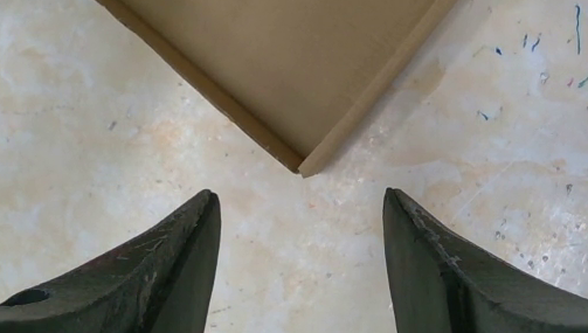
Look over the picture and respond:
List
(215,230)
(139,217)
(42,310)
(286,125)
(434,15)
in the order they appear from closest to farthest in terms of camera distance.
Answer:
(42,310) → (215,230) → (434,15) → (286,125) → (139,217)

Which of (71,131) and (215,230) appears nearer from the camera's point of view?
(215,230)

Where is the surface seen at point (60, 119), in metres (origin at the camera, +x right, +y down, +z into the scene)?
(-0.153, -0.031, 0.336)

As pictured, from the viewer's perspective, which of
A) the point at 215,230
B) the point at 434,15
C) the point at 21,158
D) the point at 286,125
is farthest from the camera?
the point at 21,158

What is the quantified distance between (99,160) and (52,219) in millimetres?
53

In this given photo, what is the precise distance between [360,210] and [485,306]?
208mm

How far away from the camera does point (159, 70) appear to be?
312mm

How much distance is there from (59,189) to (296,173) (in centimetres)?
17.0

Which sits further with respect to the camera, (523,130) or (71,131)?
(71,131)

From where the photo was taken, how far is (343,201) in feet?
0.919

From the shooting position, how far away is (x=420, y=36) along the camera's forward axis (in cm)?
24.3

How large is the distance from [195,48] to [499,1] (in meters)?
0.174

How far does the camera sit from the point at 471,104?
0.843 feet

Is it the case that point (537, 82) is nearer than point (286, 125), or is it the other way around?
point (537, 82)

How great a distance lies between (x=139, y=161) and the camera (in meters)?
0.318

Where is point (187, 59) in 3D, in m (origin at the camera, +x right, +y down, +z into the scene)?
(-0.064, -0.065, 0.304)

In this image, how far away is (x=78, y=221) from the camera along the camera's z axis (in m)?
0.334

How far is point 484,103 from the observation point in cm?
25.5

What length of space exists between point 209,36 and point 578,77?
20.3cm

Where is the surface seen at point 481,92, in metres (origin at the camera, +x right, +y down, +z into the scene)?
(0.097, -0.038, 0.255)

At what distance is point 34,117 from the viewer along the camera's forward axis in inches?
13.47

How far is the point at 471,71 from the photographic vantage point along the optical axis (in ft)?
0.840

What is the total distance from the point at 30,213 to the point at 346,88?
228 millimetres
